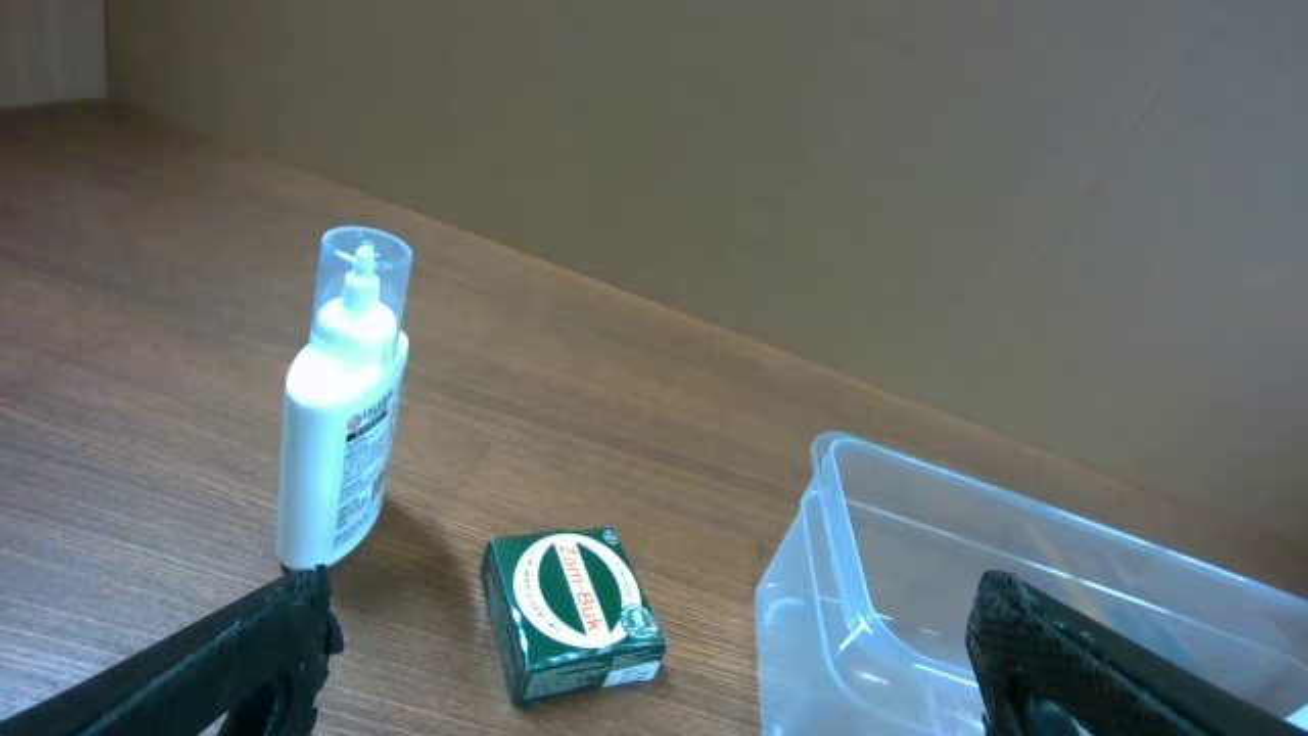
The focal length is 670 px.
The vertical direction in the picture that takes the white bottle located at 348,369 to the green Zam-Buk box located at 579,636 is down.
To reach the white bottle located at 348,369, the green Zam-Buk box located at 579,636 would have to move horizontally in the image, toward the left.
